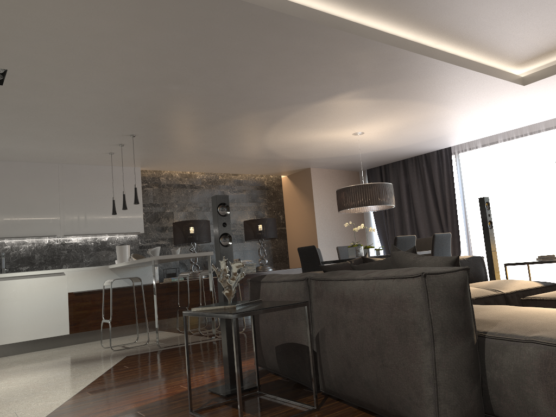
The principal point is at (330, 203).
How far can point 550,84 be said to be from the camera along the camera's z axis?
5462mm

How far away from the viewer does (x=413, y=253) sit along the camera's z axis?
255 centimetres

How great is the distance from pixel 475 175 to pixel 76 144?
245 inches

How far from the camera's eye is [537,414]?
5.98ft

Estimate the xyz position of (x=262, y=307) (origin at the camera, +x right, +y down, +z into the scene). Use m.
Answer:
(-0.34, 0.53, 2.42)

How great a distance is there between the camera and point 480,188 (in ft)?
27.5

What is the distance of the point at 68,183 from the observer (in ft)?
22.3

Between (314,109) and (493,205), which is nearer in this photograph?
(314,109)

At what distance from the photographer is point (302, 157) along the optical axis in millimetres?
7922

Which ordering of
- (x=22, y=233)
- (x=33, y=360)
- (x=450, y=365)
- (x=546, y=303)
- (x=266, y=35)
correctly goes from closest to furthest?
(x=450, y=365)
(x=546, y=303)
(x=266, y=35)
(x=33, y=360)
(x=22, y=233)

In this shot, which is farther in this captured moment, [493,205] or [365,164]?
[365,164]

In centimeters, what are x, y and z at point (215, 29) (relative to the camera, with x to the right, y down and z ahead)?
(-83, -126, 345)

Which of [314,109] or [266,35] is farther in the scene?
[314,109]

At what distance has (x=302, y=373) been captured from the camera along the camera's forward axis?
290 centimetres

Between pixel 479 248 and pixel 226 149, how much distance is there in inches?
182

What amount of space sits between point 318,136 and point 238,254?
10.4 ft

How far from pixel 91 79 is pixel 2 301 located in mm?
3452

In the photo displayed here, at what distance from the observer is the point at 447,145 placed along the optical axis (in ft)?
26.7

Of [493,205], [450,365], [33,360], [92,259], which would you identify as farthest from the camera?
[493,205]

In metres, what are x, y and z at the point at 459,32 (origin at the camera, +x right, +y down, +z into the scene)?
(1.17, -1.55, 4.34)

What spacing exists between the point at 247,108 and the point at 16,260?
407cm

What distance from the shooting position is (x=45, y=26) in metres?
3.20

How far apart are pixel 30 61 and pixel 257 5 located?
1.88 meters
